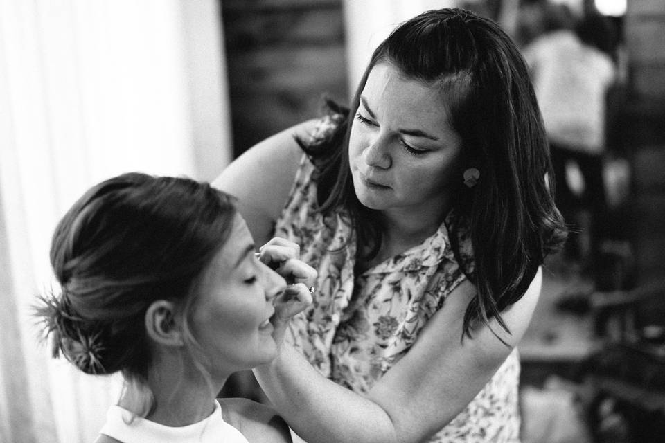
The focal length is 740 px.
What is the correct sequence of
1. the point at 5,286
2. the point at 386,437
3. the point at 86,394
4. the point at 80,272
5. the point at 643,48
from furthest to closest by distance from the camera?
the point at 643,48 → the point at 86,394 → the point at 5,286 → the point at 386,437 → the point at 80,272

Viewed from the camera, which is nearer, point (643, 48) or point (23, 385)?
point (23, 385)

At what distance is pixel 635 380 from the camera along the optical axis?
2.61m

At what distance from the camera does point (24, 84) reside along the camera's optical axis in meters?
1.64

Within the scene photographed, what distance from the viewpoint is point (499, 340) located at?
1341 mm

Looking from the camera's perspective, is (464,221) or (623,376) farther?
(623,376)

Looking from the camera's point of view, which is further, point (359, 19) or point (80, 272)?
point (359, 19)

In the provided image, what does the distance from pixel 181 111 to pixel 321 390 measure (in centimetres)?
202

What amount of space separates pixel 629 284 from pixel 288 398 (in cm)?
250

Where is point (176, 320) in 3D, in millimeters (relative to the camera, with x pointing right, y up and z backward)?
(-206, -132, -986)

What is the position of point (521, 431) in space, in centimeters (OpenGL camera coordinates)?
(75, -83, -294)

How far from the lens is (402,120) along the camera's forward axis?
1203 mm

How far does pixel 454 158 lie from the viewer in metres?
1.29

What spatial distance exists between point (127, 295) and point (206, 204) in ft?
0.52

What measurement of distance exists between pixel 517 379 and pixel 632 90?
1965mm

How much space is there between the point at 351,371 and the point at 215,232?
0.58 metres

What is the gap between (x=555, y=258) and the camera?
324cm

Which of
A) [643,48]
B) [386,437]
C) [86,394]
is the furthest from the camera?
[643,48]

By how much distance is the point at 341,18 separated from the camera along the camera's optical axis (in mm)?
3318

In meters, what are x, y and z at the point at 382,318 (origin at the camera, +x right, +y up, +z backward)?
(0.10, -0.19, -1.46)

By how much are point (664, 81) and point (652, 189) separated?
1.51ft

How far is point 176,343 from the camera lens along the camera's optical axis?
0.99 m

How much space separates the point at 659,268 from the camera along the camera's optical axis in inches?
128
